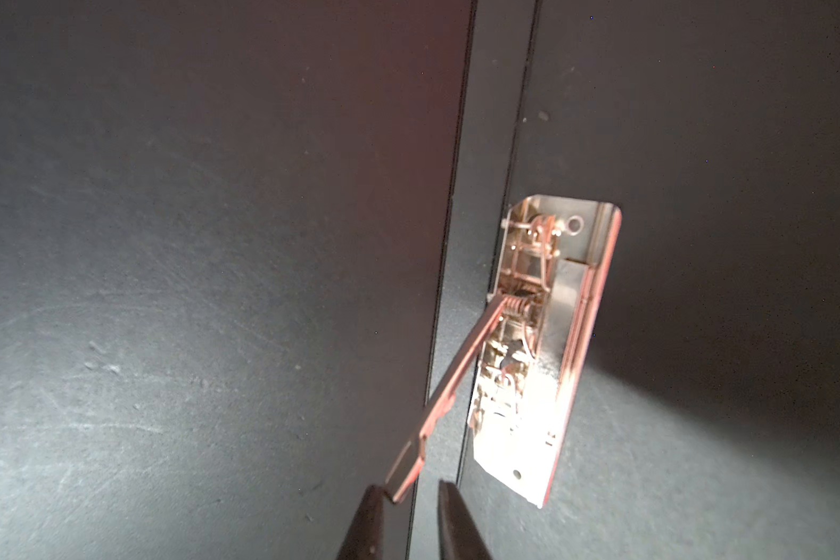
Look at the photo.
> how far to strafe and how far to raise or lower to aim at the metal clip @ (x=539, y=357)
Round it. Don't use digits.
Right five centimetres and up two centimetres.
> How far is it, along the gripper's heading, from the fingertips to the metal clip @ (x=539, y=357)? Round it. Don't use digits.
Four centimetres.
